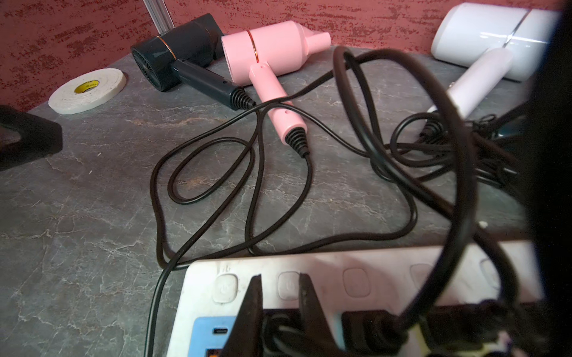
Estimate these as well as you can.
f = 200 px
The camera is separated from the black plug @ [278, 324] by 6.8 centimeters.
The camera is separated from point [242, 319] by 6.8 centimeters.
The camera is separated from point [140, 166] by 24.5 centimeters.
